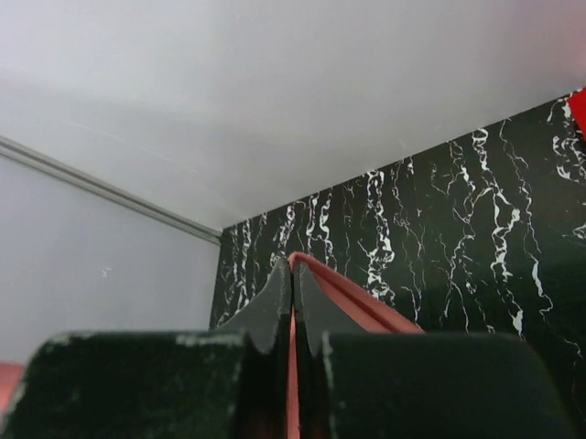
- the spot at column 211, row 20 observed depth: 47.4 centimeters
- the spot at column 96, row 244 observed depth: 82.5 centimeters
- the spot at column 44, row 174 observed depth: 77.7 centimeters
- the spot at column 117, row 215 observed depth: 88.0 centimeters
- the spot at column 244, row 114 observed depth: 63.4 centimeters
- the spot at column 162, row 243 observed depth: 95.6 centimeters
